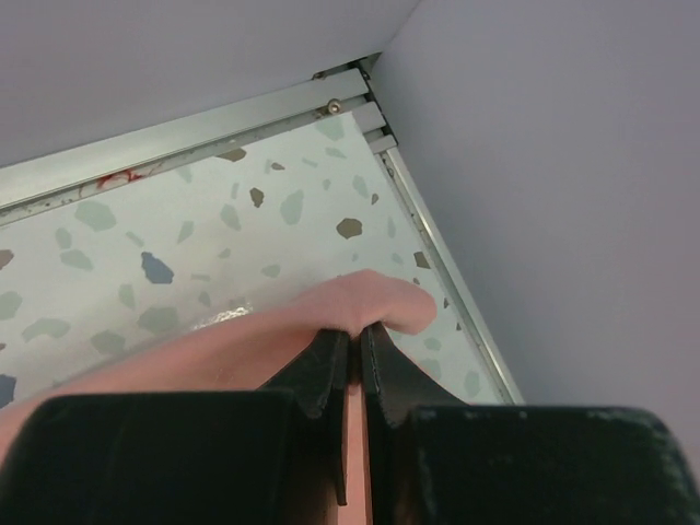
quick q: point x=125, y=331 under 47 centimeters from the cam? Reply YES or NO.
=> YES
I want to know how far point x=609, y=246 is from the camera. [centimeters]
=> 26.0
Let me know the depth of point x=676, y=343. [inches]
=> 9.9
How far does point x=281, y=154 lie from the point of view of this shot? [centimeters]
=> 28.3
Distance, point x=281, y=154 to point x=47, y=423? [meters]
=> 0.266
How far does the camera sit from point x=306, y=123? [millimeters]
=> 307
